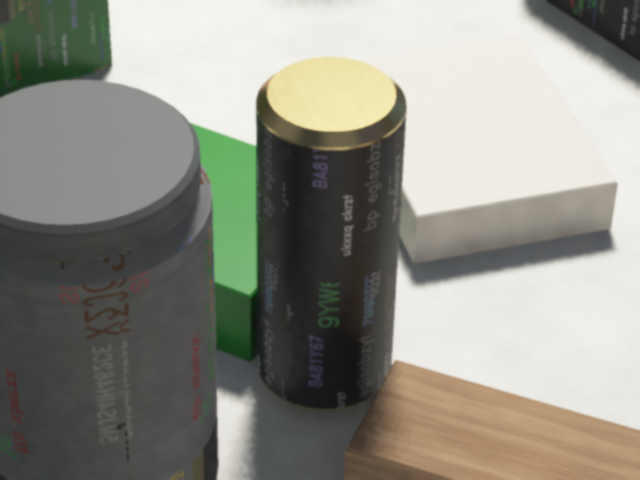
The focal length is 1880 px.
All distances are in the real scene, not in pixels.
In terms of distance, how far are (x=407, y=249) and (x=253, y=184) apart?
0.242ft

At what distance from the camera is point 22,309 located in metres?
0.59

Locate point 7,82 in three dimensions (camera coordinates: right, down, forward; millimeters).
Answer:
(-145, -73, 870)

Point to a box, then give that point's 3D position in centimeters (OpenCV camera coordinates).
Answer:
(491, 153), at (7.4, -3.7, 80.8)

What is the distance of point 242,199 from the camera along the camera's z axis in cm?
76.6

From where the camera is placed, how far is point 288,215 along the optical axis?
0.66 metres

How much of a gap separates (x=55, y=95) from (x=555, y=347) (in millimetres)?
244

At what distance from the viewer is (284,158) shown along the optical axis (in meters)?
0.65

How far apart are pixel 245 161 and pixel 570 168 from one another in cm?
13.9

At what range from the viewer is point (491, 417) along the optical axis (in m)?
0.68

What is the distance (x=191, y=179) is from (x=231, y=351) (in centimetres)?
16.8

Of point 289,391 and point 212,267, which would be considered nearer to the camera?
point 212,267

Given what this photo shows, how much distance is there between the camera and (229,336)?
2.428 ft

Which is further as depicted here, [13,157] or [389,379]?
[389,379]

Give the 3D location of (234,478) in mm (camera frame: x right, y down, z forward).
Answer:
(-32, 88, 696)

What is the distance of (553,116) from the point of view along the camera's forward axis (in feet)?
2.72

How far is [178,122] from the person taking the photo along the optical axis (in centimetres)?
60.9

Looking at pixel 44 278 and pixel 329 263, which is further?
pixel 329 263
